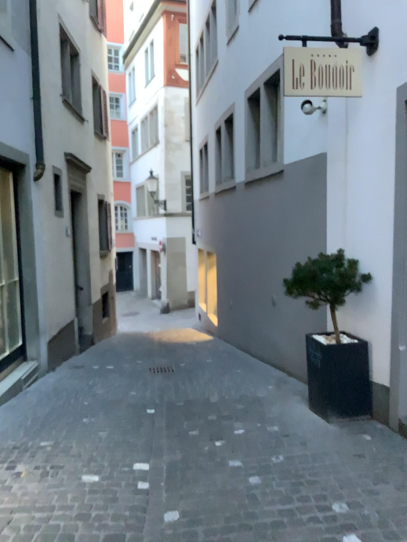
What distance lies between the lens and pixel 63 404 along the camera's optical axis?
4766 millimetres

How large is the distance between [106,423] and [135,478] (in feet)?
4.04

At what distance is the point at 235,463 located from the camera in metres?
3.23

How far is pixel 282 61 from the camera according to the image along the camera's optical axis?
384 cm

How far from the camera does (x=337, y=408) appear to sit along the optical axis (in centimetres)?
407

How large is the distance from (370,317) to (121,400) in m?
2.75

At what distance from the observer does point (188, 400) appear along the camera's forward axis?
4973mm

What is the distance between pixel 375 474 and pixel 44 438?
256cm

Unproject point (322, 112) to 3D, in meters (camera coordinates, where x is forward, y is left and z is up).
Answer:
(4.00, -1.05, 1.35)

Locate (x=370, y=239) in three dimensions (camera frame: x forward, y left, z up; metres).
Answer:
(4.03, -1.49, 0.23)

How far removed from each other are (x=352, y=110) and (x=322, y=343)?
7.25ft

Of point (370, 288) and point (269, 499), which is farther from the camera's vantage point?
point (370, 288)

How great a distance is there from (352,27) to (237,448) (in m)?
3.82

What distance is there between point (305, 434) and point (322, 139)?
2702mm

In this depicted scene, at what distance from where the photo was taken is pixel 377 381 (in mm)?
3988

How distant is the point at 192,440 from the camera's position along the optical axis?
148 inches

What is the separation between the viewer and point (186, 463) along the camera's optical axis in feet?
10.8

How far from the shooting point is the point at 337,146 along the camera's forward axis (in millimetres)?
4504

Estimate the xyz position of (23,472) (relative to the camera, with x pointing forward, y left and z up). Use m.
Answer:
(3.11, 1.22, -1.42)
